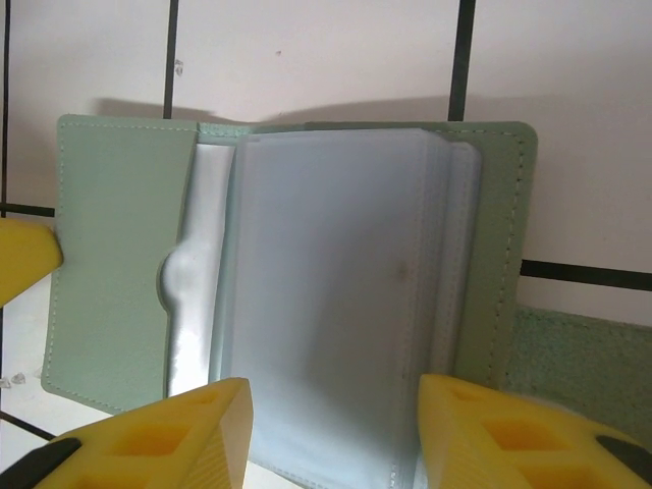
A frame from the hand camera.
**Which is further into the scene, the spot at pixel x=293, y=93 or the spot at pixel x=539, y=351?
(A) the spot at pixel x=539, y=351
(B) the spot at pixel x=293, y=93**
B

**Estimate how far from the lens the spot at pixel x=543, y=417 is.
(A) 1.5 centimetres
(B) 6.9 centimetres
(C) 2.5 centimetres
(D) 4.2 centimetres**
B

**Say whether the spot at pixel x=113, y=149 sits closer to the lens than the spot at pixel x=299, y=322 does.
(A) Yes
(B) No**
B

**Tell me the distance between the camera and the spot at pixel x=391, y=99.
(A) 10.8 centimetres
(B) 5.8 centimetres**
A

**From the camera, how far is the spot at pixel x=572, y=130?
(A) 9.1 centimetres
(B) 16.0 centimetres**
A

**Estimate, in the real 3D scene, the distance from the spot at pixel x=293, y=93 to the spot at pixel x=572, y=130.
(A) 11.9 centimetres
(B) 2.9 centimetres
(C) 7.5 centimetres
(D) 4.7 centimetres**
C

